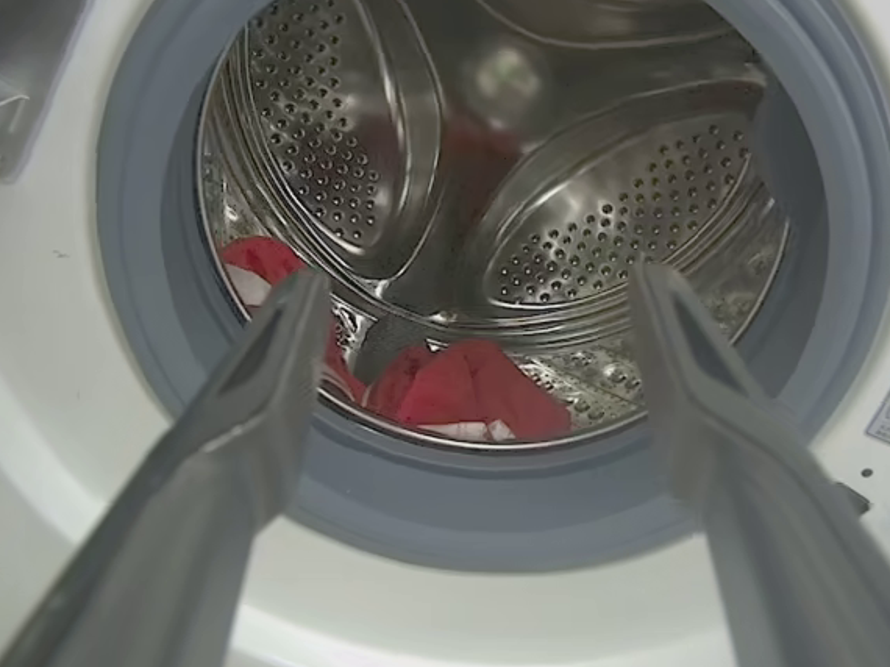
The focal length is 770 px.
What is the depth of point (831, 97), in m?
0.288
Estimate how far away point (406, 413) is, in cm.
55.4
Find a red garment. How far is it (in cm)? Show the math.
Pixel: (445, 388)
Edges: (381, 376), (550, 395)
Apparent size = √((550 − 381)² + (395 − 376)²) = 170 px
Physical size ≈ 13.4 cm
Depth = focal length × physical size / apparent size = 770 × 13.4 / 170 = 60.7 cm
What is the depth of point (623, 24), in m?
0.645
